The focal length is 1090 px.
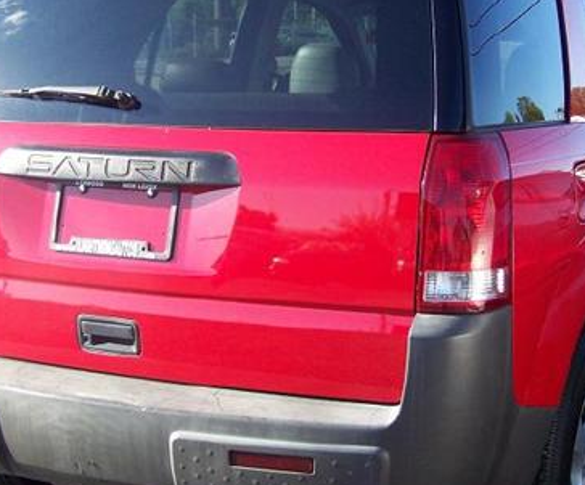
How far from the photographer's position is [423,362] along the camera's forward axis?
2.52 meters

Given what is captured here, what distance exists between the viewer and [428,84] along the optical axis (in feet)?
8.68

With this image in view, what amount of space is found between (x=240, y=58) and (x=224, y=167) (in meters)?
0.48

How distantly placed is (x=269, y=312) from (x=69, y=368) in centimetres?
62

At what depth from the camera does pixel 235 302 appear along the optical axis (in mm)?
2709

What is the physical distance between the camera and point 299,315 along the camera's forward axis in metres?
2.65

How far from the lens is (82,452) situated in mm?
2821

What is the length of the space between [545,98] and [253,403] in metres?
1.23

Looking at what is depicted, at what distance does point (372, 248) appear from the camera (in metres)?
2.58

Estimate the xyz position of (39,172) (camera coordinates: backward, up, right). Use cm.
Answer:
(-290, 19, -67)

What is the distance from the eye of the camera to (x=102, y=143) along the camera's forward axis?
2873mm

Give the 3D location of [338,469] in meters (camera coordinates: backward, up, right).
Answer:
(-2.57, -0.54, 0.11)

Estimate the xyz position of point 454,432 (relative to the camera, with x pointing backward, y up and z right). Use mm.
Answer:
(-2578, -451, 383)

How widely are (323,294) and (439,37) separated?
0.69 metres

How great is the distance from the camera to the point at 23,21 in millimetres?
3191

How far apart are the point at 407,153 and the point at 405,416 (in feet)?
2.04

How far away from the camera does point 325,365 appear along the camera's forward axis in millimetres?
2639

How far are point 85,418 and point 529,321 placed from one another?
114cm
